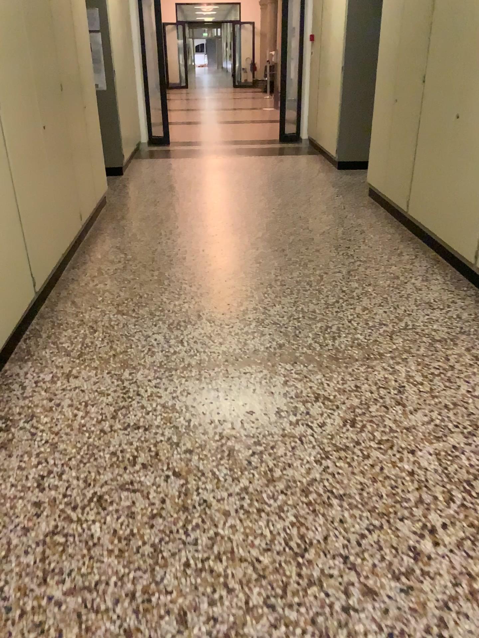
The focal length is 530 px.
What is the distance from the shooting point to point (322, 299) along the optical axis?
3219mm

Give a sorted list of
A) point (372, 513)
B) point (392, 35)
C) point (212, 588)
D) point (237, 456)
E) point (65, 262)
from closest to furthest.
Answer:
1. point (212, 588)
2. point (372, 513)
3. point (237, 456)
4. point (65, 262)
5. point (392, 35)

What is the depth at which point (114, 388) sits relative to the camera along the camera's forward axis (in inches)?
94.1

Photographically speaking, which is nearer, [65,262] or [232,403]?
[232,403]

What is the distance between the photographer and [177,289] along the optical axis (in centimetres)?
338

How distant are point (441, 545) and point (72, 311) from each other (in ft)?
7.53

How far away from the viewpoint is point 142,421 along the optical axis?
85.7 inches

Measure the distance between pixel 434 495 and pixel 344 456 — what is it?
0.34 metres

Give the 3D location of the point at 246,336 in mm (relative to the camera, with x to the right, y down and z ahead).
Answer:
(45, 130, 2824)

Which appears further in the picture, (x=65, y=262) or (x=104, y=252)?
(x=104, y=252)

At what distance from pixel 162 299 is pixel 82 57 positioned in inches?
88.9

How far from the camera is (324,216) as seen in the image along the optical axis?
470 cm

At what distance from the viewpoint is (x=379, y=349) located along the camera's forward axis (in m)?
2.67

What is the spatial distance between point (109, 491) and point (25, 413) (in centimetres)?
63

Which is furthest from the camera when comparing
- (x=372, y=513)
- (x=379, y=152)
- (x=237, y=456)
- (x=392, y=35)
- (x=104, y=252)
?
(x=379, y=152)

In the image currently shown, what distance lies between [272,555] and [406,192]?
3.42 metres

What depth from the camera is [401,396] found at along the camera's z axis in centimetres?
231

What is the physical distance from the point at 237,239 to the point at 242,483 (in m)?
2.63

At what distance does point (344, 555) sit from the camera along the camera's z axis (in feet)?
5.22

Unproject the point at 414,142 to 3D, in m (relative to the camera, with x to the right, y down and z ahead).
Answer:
(1.35, -1.31, 4.10)

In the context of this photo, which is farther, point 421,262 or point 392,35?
point 392,35

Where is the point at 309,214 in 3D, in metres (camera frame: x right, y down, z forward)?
(0.64, -0.88, 4.77)

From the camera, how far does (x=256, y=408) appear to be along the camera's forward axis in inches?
88.7
